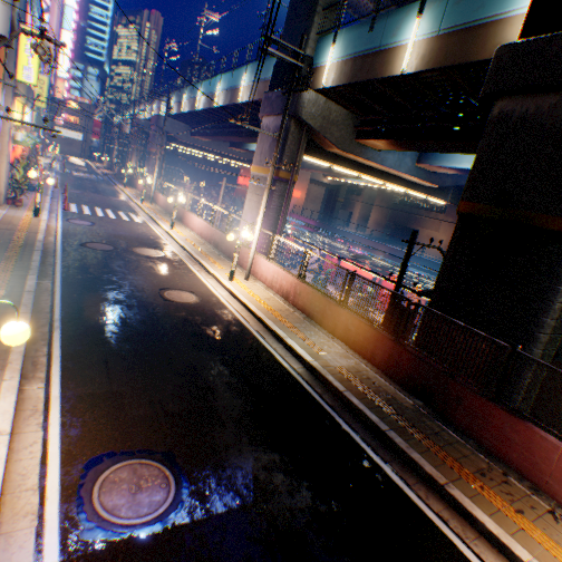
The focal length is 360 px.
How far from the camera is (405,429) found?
761 cm

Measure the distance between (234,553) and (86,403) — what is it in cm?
359

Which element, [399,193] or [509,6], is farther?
[399,193]

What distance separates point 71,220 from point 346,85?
15.9m

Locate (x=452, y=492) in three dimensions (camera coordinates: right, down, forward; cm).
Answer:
(290, 357, 616)

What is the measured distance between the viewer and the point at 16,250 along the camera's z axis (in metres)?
12.2

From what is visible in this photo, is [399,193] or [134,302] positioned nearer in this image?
[134,302]

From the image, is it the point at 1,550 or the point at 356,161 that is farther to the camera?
the point at 356,161

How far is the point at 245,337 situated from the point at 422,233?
55823 mm

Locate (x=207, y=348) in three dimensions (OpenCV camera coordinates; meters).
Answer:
(-1.89, 1.74, 9.34)

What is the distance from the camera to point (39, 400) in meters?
6.11

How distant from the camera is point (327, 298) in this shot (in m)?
12.2

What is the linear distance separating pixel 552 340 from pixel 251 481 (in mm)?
8013

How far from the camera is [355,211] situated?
72832mm

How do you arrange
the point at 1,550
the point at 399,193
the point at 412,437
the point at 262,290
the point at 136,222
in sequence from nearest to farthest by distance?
the point at 1,550 < the point at 412,437 < the point at 262,290 < the point at 136,222 < the point at 399,193

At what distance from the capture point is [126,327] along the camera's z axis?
9353 mm

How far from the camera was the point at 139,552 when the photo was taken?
4.25 meters

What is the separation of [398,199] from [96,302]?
6352 cm

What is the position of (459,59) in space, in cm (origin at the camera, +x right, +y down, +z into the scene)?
(572, -708, 1109)

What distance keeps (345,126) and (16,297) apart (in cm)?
1694

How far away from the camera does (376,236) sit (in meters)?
68.0

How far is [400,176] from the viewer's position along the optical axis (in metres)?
24.1

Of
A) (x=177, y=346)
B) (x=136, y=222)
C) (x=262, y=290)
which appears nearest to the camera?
(x=177, y=346)
